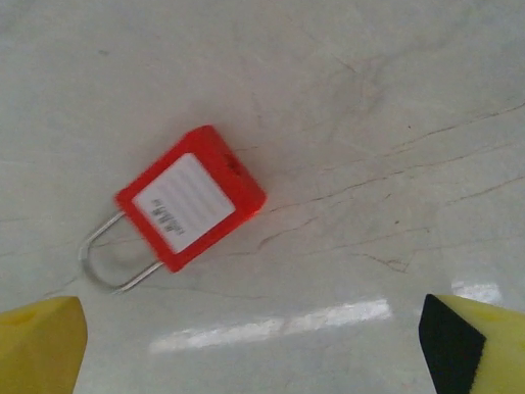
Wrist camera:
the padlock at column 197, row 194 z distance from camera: 5.8 inches
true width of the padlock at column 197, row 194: 1.5 inches
